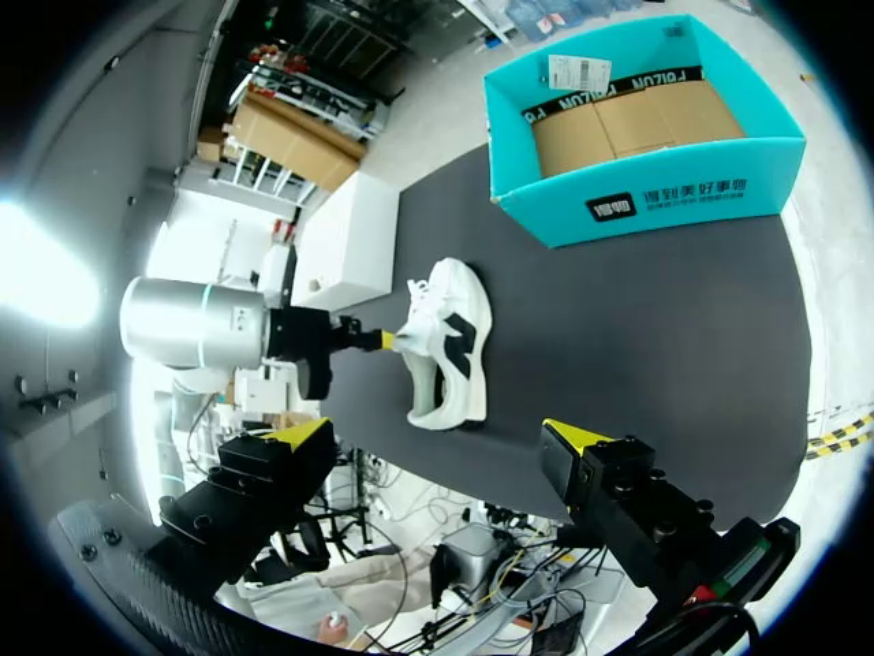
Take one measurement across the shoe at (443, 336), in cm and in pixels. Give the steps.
Real size ≈ 28.3 cm
Edge pixels: (443, 260), (443, 429)
Size in pixels = 429 - 260 = 169 px
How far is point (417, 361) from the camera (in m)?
0.457
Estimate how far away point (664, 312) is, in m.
0.282
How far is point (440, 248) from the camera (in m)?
0.595
